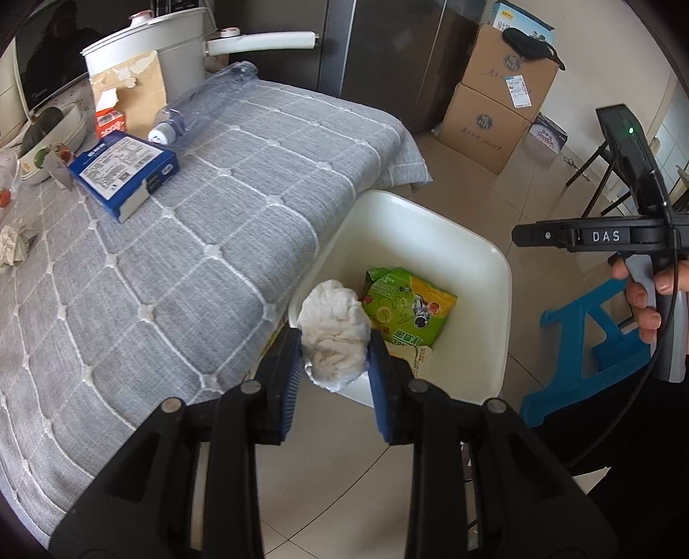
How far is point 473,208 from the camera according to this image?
2.507ft

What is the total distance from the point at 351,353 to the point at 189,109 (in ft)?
1.05

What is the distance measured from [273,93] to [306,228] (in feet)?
1.00

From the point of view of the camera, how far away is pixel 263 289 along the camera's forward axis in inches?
7.24

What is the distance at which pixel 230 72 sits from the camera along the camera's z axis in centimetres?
29.4

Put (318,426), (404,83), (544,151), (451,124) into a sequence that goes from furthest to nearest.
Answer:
(544,151), (451,124), (404,83), (318,426)

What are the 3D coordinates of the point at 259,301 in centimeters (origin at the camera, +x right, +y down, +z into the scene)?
(-5.3, 2.2, 18.3)

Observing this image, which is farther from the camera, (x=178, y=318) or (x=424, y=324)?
(x=424, y=324)

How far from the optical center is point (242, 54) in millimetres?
532

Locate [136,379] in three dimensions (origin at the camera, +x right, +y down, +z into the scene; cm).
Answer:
(-13.1, 7.2, 12.8)

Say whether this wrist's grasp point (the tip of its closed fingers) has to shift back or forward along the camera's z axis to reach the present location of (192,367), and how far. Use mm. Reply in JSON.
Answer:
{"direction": "forward", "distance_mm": 21}

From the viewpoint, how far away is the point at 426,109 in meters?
0.84

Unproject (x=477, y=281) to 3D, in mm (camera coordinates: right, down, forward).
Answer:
(207, 15, 340)

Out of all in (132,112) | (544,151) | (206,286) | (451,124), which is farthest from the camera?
(544,151)

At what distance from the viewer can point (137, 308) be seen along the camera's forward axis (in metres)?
0.15

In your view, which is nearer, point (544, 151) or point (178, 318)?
point (178, 318)

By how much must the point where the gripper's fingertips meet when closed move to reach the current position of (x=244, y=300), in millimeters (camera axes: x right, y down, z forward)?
(-61, -14, 45)

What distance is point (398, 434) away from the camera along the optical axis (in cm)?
6.3

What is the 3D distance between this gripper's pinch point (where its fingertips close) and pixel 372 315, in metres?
0.32

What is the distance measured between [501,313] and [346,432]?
0.32 m

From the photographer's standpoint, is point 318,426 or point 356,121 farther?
point 318,426

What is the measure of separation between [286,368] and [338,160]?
0.23 m

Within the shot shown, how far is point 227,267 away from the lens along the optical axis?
183mm

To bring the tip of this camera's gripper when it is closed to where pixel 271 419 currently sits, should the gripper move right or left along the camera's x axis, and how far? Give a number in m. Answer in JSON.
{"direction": "left", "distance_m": 0.018}

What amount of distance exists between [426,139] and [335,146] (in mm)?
899

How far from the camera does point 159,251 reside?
18.2 centimetres

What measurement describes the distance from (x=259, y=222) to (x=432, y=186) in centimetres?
72.7
